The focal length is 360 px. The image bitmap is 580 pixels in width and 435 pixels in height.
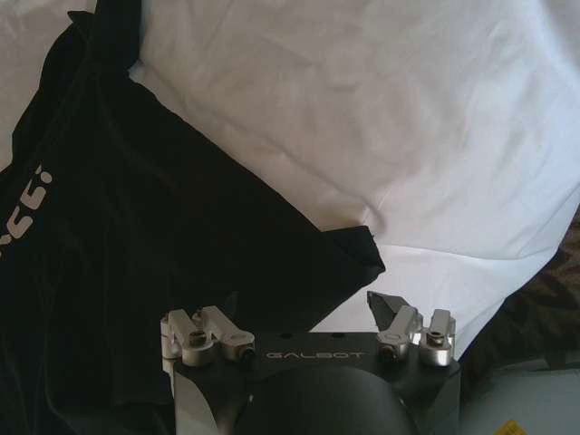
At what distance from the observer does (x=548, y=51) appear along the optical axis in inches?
9.00

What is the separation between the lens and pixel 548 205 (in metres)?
0.268

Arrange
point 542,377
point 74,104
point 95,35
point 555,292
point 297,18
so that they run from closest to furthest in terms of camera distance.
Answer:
point 297,18 → point 95,35 → point 74,104 → point 542,377 → point 555,292

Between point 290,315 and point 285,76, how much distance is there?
18.3 centimetres

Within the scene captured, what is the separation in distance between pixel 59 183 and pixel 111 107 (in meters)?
0.124

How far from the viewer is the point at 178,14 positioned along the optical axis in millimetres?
352

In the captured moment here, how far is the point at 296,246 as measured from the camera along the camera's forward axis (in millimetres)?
253

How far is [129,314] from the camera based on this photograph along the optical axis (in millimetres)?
308

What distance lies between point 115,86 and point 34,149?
0.685 ft

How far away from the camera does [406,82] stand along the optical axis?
0.241 meters

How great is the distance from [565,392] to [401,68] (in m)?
0.501

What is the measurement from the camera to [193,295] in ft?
0.924

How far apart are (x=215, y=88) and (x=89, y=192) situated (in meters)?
0.183

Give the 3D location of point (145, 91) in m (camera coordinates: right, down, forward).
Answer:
(-0.141, -0.129, 0.354)

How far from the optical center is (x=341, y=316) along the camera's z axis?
27.0 centimetres

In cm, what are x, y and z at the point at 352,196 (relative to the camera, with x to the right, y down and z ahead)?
(4.7, -1.7, 25.1)

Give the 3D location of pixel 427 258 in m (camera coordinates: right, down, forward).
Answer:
(0.104, 0.028, 0.261)

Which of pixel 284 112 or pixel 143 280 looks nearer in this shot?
pixel 284 112

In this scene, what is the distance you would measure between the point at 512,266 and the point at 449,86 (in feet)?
0.542

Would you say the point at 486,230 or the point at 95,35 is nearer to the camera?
the point at 486,230

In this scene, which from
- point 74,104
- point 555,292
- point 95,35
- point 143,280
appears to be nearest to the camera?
point 143,280

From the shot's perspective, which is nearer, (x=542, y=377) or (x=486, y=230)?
(x=486, y=230)

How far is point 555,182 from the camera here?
0.258 meters
